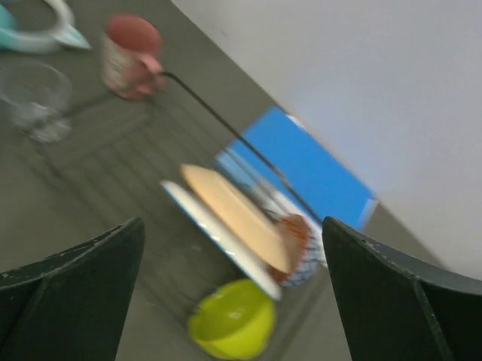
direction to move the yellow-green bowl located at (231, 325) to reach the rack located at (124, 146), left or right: left
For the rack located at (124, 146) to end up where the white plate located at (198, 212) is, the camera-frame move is 6 in to the right, 4 in down and 8 in back.
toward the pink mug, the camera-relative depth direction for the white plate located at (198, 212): farther
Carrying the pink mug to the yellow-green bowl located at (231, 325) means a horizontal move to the right in the frame.
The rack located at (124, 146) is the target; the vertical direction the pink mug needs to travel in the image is down.
